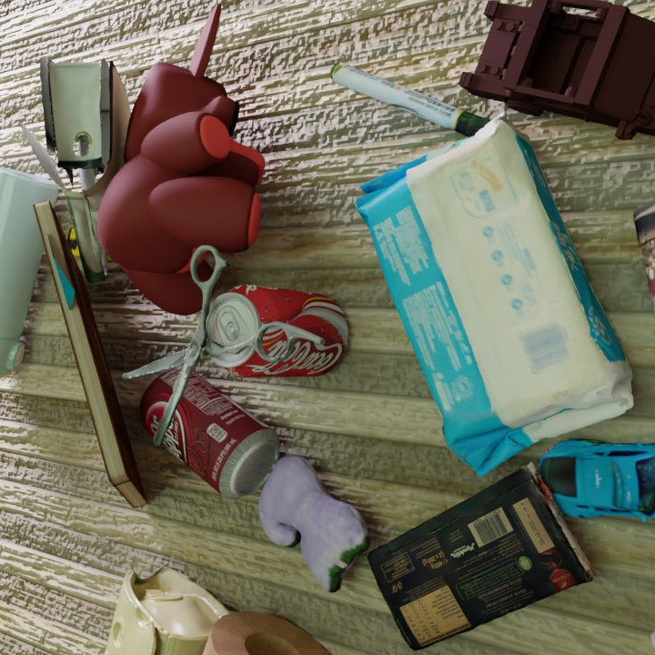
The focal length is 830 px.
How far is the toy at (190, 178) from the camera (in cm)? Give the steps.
Opposite edges: (220, 7), (127, 277)
Actual size: about 22.2 cm
Apparent size = sqrt((220 - 127)^2 + (277 - 7)^2) = 286 px
Distance from the camera = focal length * actual size / apparent size = 830 * 22.2 / 286 = 64.4 cm
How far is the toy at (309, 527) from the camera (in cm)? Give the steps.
Opposite edges: (266, 478), (352, 562)
Actual size: about 8.9 cm
Apparent size = sqrt((352 - 266)^2 + (562 - 478)^2) = 120 px
Distance from the camera = focal length * actual size / apparent size = 830 * 8.9 / 120 = 61.6 cm
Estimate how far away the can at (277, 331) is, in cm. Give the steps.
Opposite edges: (206, 329), (349, 329)
Actual size: about 10.3 cm
Apparent size = 349 - 206 = 143 px
Distance from the camera = focal length * actual size / apparent size = 830 * 10.3 / 143 = 59.8 cm
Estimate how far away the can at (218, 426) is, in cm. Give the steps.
Opposite edges: (147, 387), (267, 477)
Actual size: about 11.9 cm
Apparent size = sqrt((267 - 147)^2 + (477 - 387)^2) = 150 px
Distance from the camera = focal length * actual size / apparent size = 830 * 11.9 / 150 = 65.8 cm
